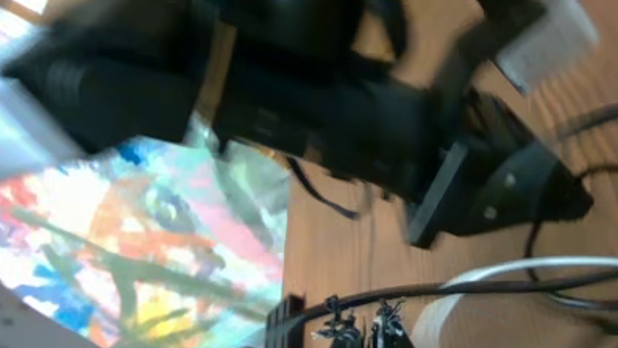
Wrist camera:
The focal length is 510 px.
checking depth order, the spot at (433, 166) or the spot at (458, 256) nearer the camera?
Pretty sure it's the spot at (433, 166).
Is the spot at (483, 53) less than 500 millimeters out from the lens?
yes
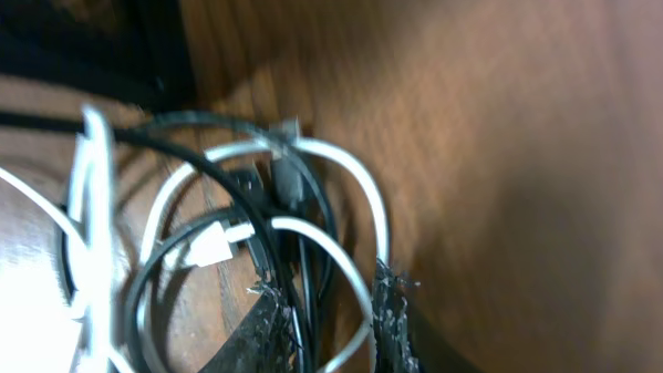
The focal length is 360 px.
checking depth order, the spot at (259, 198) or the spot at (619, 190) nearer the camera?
Pretty sure it's the spot at (259, 198).
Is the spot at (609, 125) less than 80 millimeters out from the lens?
no
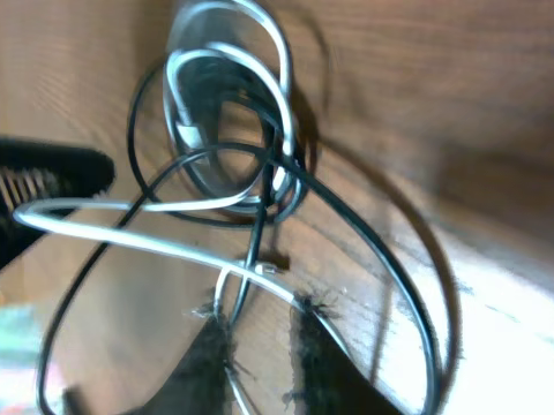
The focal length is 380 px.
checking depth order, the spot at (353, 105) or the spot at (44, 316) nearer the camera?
Pretty sure it's the spot at (353, 105).
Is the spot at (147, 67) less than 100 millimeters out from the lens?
no
